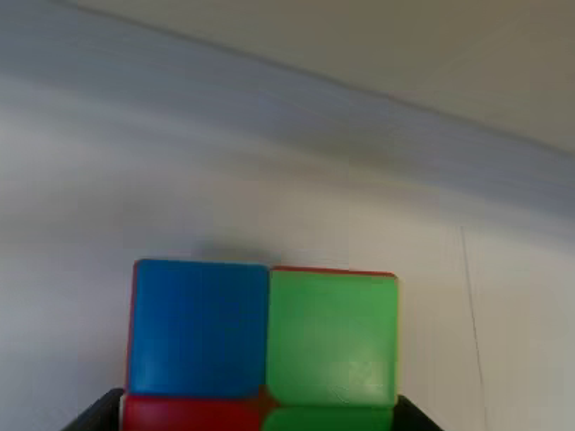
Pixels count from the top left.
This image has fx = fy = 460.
pre-approach fingertip alignment for the colourful puzzle cube near [262, 339]: Right 0.001 m / up 0.017 m.
